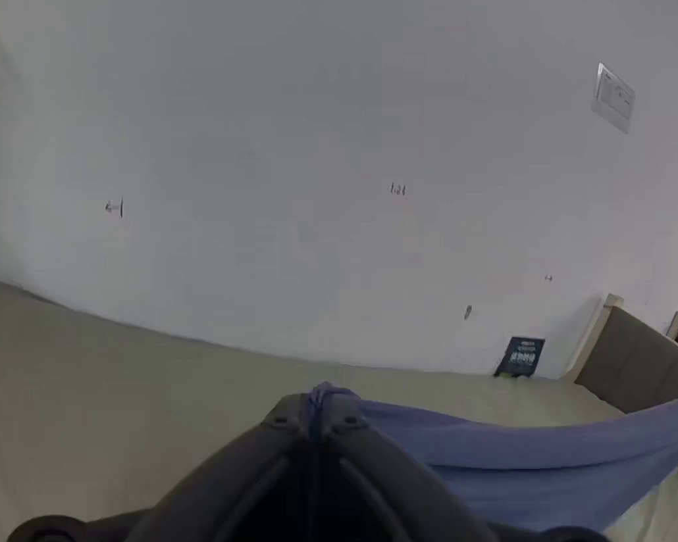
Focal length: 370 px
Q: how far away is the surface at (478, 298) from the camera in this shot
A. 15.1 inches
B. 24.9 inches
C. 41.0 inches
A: C
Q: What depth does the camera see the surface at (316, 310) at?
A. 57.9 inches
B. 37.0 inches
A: B
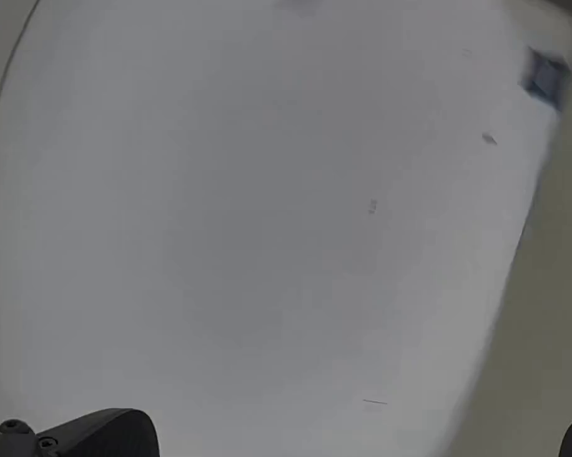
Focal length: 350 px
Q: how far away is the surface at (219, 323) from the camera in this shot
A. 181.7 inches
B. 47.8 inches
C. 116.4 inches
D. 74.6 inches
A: B
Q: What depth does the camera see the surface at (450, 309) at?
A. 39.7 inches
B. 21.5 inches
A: A
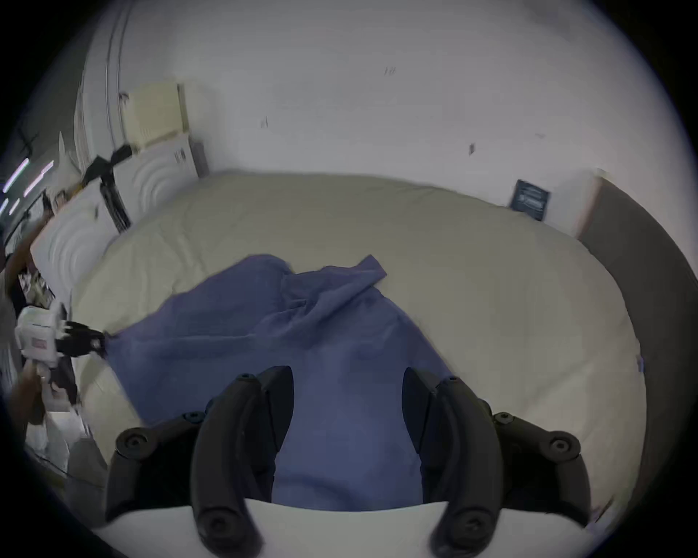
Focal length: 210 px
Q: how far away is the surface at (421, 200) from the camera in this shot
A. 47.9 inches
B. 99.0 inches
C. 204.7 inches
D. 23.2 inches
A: D
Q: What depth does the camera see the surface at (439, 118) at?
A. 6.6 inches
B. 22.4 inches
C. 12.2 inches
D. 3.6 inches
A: B
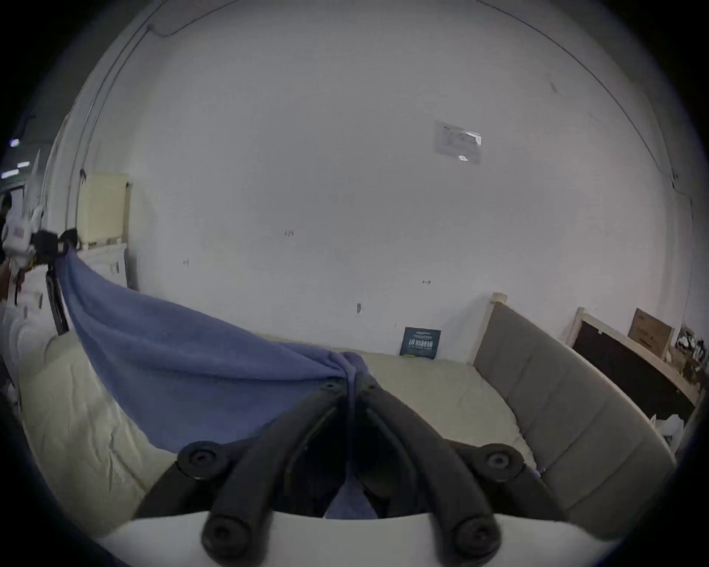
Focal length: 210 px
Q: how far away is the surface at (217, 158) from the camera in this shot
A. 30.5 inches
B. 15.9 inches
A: A
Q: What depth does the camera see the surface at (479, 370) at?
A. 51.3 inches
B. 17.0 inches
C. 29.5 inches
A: C
